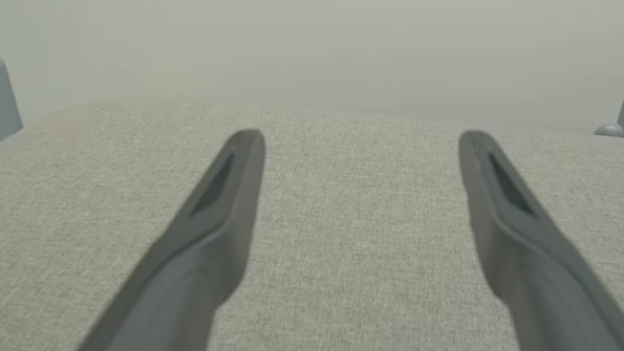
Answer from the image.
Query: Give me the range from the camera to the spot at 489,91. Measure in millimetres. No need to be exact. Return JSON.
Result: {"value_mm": 691}
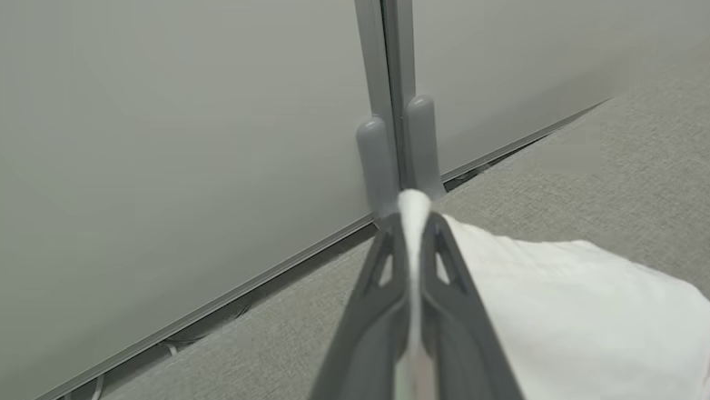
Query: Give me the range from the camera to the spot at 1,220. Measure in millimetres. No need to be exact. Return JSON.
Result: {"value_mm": 413}
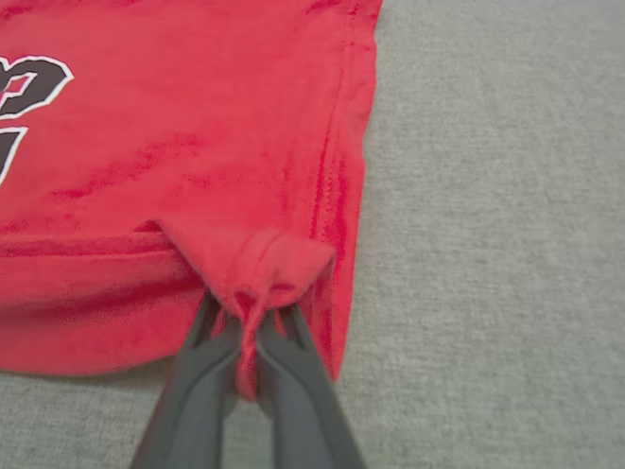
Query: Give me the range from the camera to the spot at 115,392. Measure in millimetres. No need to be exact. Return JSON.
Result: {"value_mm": 127}
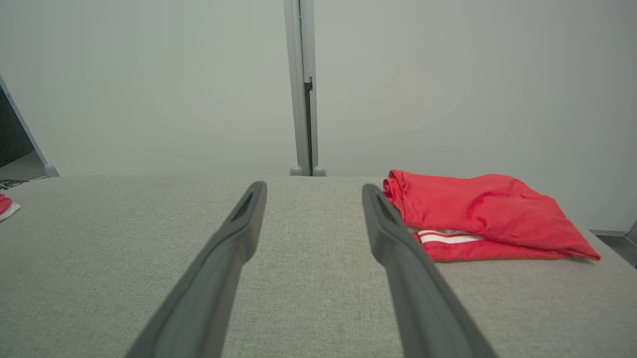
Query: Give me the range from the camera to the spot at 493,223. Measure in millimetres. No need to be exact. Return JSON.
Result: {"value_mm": 265}
